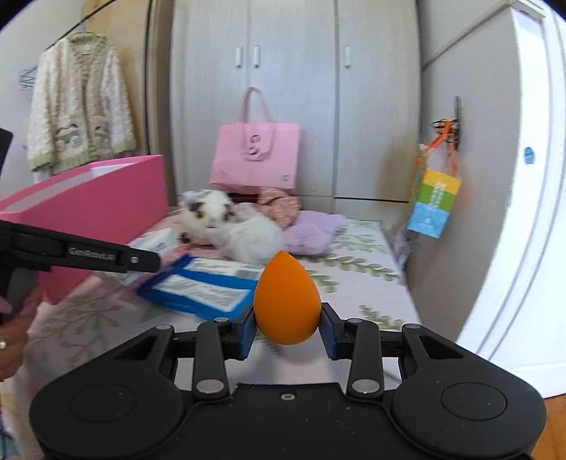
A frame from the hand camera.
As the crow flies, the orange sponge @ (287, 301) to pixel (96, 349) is 17.1 cm.
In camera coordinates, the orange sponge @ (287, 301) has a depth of 12.5 cm.
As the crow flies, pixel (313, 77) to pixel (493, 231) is 83.3 cm.
